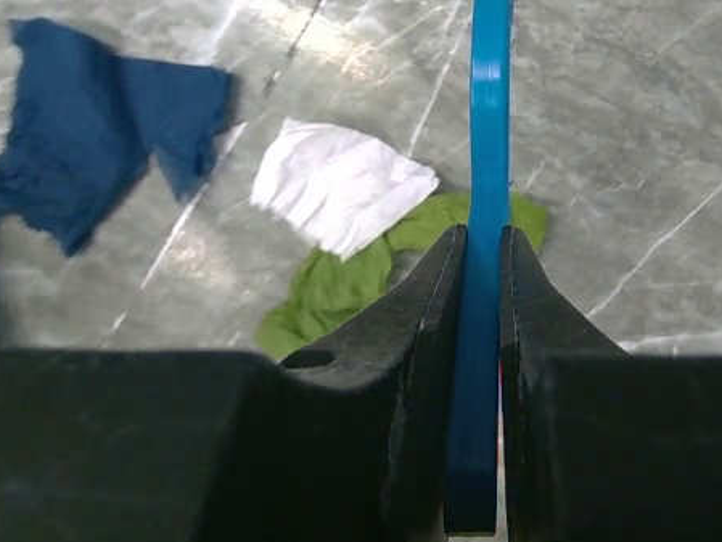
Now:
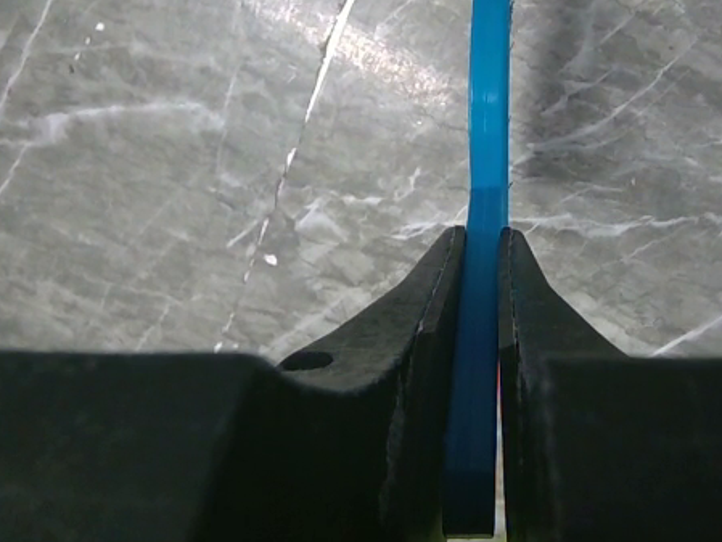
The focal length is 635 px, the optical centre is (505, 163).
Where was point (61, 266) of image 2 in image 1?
out of view
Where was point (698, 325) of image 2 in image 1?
hidden
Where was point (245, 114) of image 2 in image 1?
[81, 282]
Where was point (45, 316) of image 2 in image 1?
out of view
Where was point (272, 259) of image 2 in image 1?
hidden
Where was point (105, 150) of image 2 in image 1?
out of view
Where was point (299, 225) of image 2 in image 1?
hidden
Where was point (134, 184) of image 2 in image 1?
out of view
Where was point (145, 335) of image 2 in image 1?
out of view
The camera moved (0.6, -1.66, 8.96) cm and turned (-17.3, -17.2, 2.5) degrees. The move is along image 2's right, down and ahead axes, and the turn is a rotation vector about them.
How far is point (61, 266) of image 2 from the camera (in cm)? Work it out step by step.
Same point in image 1: out of view, so can't triangulate
Depth ≈ 33.2 cm
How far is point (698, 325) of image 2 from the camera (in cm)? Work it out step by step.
Same point in image 1: hidden, so can't triangulate
Depth ≈ 27.2 cm
